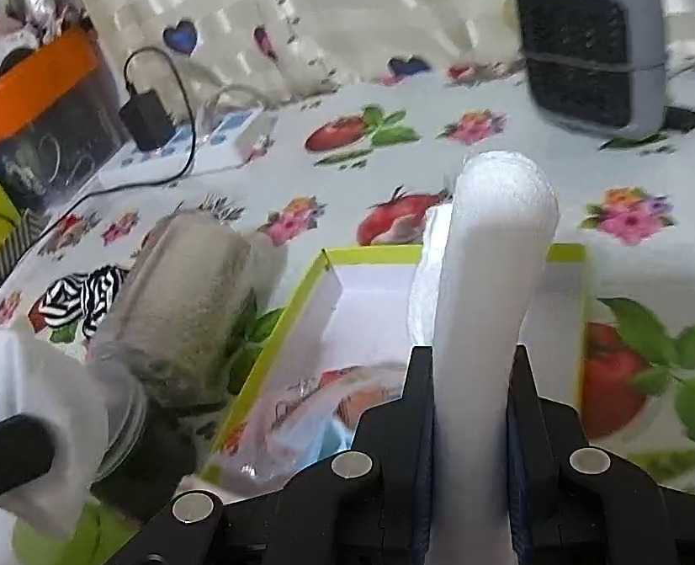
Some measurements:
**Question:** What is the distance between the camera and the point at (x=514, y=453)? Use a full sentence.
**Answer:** Seen from the camera, the point at (x=514, y=453) lies at a depth of 88 mm.

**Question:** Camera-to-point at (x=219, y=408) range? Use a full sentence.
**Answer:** Measured from the camera, the point at (x=219, y=408) is 293 mm away.

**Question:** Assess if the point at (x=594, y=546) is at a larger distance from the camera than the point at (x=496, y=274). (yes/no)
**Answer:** No

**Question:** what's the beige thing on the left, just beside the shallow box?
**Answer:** a rolled-up beige cloth, looks like a towel

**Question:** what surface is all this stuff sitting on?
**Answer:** It's on a white cover printed with flowers and red tomatoes.

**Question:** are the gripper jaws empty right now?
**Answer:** no, they're holding something white

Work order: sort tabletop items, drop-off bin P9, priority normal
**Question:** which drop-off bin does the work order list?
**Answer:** bin P9

